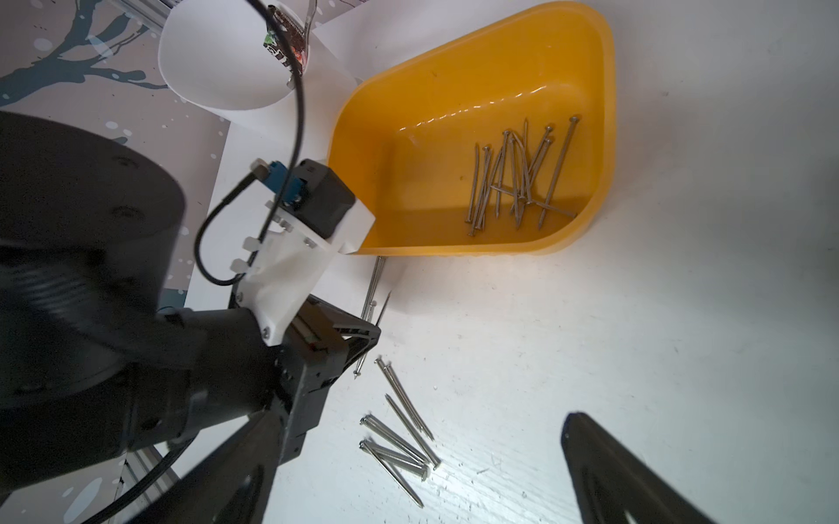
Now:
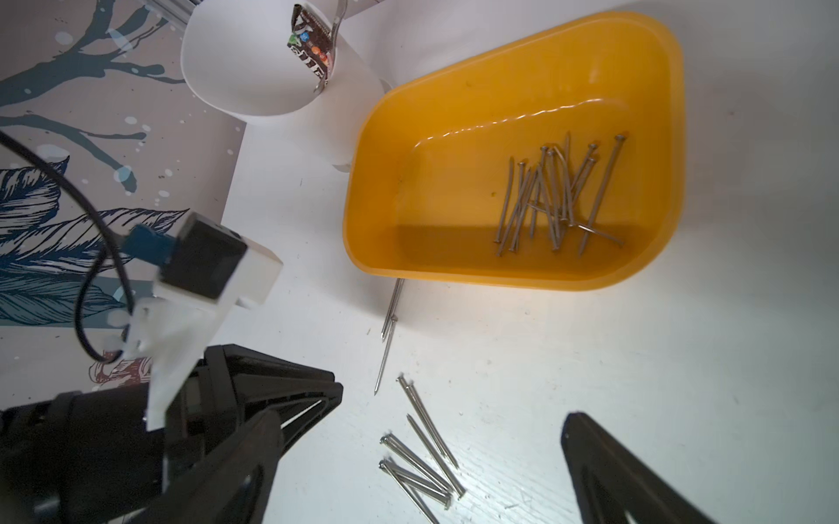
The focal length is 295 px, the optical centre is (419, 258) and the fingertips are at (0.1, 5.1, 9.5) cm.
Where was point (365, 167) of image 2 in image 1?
[340, 156]
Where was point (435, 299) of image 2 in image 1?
[410, 283]
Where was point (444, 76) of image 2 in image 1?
[412, 66]
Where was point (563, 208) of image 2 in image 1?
[522, 189]
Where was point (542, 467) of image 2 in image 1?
[510, 430]
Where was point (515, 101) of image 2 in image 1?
[478, 90]
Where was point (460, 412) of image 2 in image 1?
[434, 387]
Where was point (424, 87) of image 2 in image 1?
[394, 77]
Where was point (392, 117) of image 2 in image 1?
[366, 107]
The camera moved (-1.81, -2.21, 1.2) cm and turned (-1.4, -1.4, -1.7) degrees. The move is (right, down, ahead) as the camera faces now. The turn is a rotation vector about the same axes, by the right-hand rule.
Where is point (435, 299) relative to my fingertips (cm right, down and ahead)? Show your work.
In image 1: (410, 283)
Lens distortion: small
Without the rotation = (410, 283) rotated by (1.4, 1.4, 1.7) degrees = (417, 276)
Disparity in y = 276 − 299 = -23 px
Pixels from centre = 276 − 258 = 18 px
Depth = (focal length × move down − pixels from centre × move ahead) ÷ disparity = (295 × (-2.21) − 18 × 1.2) ÷ (-23) = (-651.95 − 21.6) ÷ (-23) = -673.55 ÷ (-23) = 29.3 cm
Right of the camera ≈ 1.5 cm
Down from the camera ≈ 3.8 cm
Offset = (right, down, depth) − fingertips = (1.5, 3.8, 29.3) − (0.1, 5.1, 9.5) = (1.4, -1.3, 19.8) cm
If I closed now, would that point be between the fingertips? no
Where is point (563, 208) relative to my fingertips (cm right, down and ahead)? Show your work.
In image 1: (522, 189)
Lens distortion: small
Without the rotation = (522, 189) rotated by (1.4, 1.4, 1.7) degrees = (533, 184)
Disparity in x = 533 − 563 = -30 px
Pixels from centre = 533 − 419 = 114 px
Depth = (focal length × move right − pixels from centre × move ahead) ÷ disparity = (295 × (-1.81) − 114 × 1.2) ÷ (-30) = (-533.95 − 136.8) ÷ (-30) = -670.75 ÷ (-30) = 22.4 cm
Right of the camera ≈ 11.0 cm
Down from the camera ≈ -3.6 cm
Offset = (right, down, depth) − fingertips = (11.0, -3.6, 22.4) − (0.1, 5.1, 9.5) = (10.9, -8.7, 12.9) cm
If I closed now, would that point be between the fingertips? no
